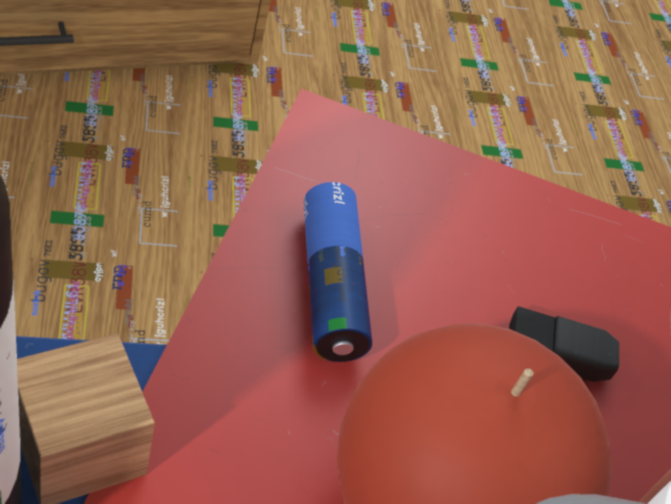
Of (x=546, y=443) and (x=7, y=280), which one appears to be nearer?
(x=7, y=280)

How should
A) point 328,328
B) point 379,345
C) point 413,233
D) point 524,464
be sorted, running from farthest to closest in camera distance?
point 413,233 > point 379,345 > point 328,328 > point 524,464

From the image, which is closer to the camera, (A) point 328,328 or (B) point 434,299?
(A) point 328,328

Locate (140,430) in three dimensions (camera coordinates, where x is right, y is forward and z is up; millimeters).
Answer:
(-57, 291, -52)

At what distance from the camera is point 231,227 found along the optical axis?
38.9cm

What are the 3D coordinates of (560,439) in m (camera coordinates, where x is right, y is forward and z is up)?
(0.061, 0.270, -0.051)

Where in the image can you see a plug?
[571, 343]

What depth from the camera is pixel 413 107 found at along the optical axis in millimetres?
1472

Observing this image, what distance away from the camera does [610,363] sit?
371mm

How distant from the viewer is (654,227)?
44.3 cm

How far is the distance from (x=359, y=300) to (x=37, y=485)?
0.12 metres

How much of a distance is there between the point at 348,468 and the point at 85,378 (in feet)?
0.27

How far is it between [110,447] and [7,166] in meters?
1.01

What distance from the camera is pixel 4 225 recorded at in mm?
194

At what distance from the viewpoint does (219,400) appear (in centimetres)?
33.9

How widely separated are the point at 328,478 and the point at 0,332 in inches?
5.92

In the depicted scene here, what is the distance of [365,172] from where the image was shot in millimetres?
425

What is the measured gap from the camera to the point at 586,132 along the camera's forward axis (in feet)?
5.00
